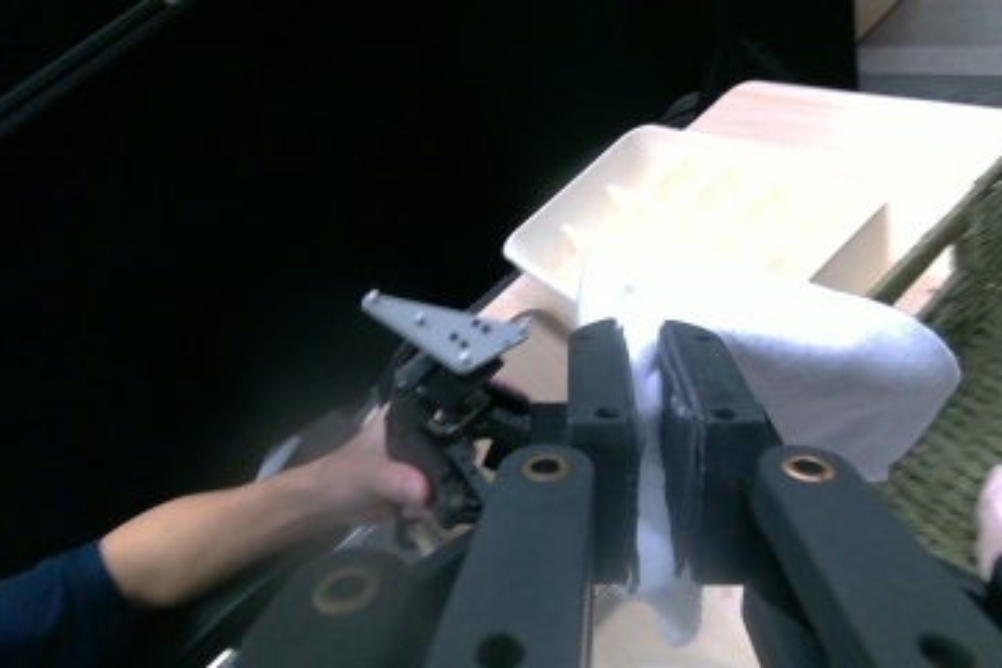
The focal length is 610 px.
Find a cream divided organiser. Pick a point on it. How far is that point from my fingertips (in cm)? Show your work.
Where the fingertips would meet: at (633, 367), depth ≈ 11.2 cm
Cream divided organiser: at (708, 201), depth ≈ 54.6 cm
Forward = object depth − fingertip depth = 54.6 − 11.2 = 43.4 cm
Right of the fingertips ≈ 10.1 cm
Down from the fingertips ≈ -12.4 cm
Distance = √(forward² + right² + down²) = √(43.4² + 10.1² + (-12.4)²) = 46.3 cm
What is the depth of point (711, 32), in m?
1.600
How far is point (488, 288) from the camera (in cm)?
157.0
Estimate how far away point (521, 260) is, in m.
0.550
